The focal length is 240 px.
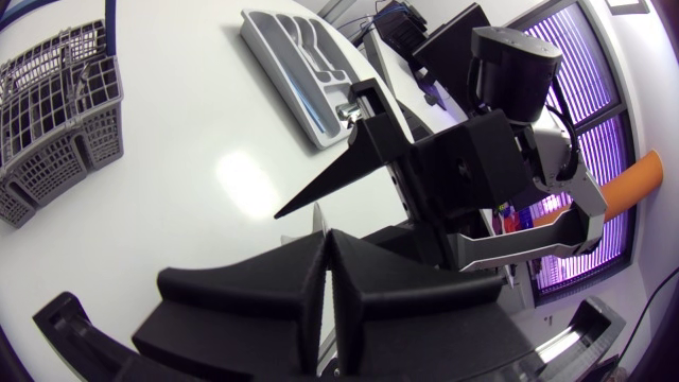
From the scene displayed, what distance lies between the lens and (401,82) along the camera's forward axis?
40.09 inches

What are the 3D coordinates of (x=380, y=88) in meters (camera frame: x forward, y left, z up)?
(0.157, -0.035, 0.059)

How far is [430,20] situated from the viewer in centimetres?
166.8

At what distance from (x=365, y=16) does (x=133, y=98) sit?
1.329m

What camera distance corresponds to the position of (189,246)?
251 millimetres

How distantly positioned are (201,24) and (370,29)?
41.14 inches

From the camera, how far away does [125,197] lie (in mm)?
215

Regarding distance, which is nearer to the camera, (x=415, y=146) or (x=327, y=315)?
(x=415, y=146)

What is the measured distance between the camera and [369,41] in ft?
3.851

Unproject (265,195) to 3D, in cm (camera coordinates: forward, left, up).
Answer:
(35.6, 9.7, -3.5)

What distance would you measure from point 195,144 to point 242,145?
7.7 cm

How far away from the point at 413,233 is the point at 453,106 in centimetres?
185.2

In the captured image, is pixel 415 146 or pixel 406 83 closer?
pixel 415 146

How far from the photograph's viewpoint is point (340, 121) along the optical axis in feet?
1.629

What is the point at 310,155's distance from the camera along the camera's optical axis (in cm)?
45.1

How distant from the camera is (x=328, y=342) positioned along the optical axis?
30.4cm
